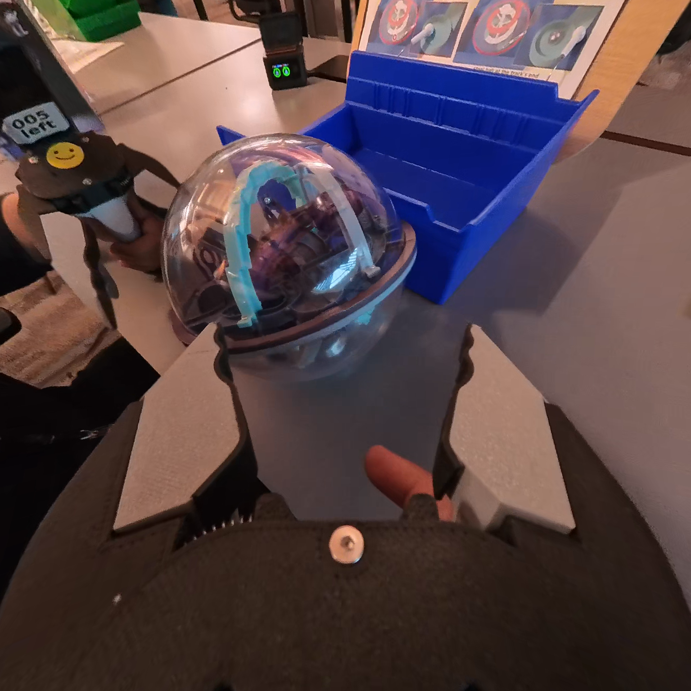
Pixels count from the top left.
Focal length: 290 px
Query: Along the viewing direction, how far away is pixel (668, 238)?
Options: 17.2 centimeters | 29.0 centimeters
Result: 29.0 centimeters
Query: How far into the scene is pixel (203, 367), counting from the camera?
Options: 9.7 centimeters | 33.9 centimeters | 5.2 centimeters | 18.2 centimeters
Result: 9.7 centimeters
Query: closest to cam between pixel (605, 202) and pixel (367, 370)?
Options: pixel (367, 370) | pixel (605, 202)
Result: pixel (367, 370)
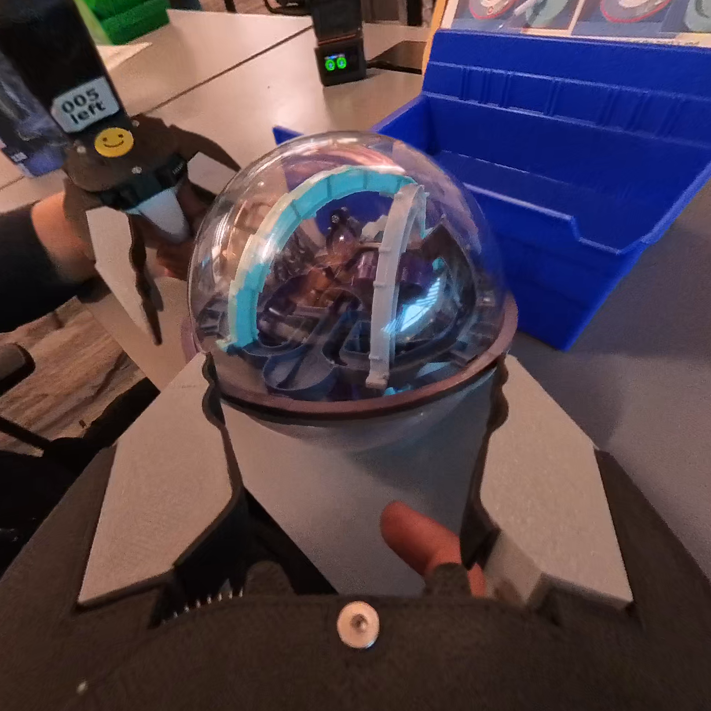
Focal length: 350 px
Query: Along the viewing direction, how far away is pixel (1, 302)?
Options: 18.7 centimeters | 35.6 centimeters | 129.3 centimeters | 67.8 centimeters
Result: 35.6 centimeters
Query: How far into the scene is pixel (104, 324), counting from the camera?
Options: 60.5 centimeters | 12.0 centimeters | 20.5 centimeters | 35.2 centimeters
Result: 35.2 centimeters
Query: closest to cam between pixel (484, 288) and pixel (401, 625)?
Options: pixel (484, 288) | pixel (401, 625)
Result: pixel (401, 625)
